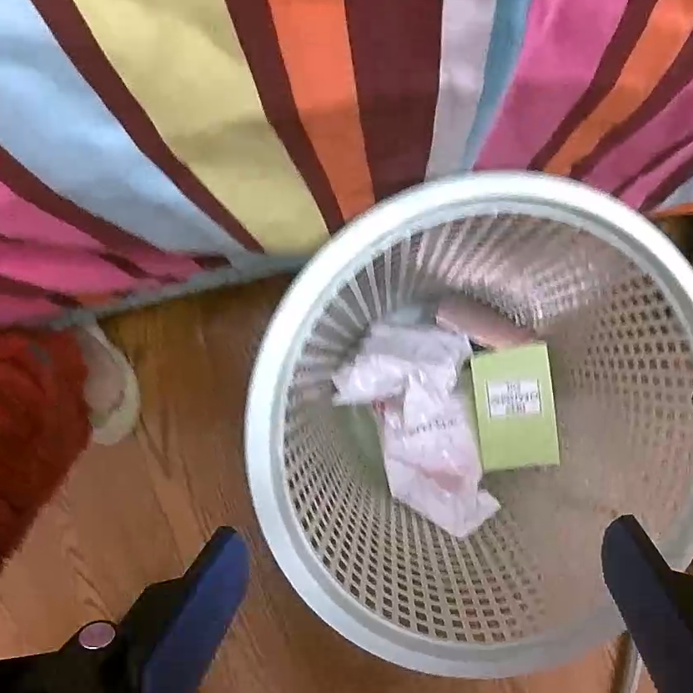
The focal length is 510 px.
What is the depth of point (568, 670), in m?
0.510
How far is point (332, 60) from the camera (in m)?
0.106
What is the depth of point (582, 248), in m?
0.257
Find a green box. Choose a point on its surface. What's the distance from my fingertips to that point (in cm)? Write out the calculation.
Where the fingertips would meet: at (422, 535), depth: about 13.1 cm
Green box: at (509, 380), depth: about 34.7 cm
Ahead = object depth - fingertip depth = 34.7 - 13.1 = 21.6 cm
Right of the fingertips: about 5.9 cm
Down from the fingertips: about -4.9 cm
Straight-line distance = sqrt(ahead^2 + right^2 + down^2) = sqrt(21.6^2 + 5.9^2 + (-4.9)^2) = 22.9 cm
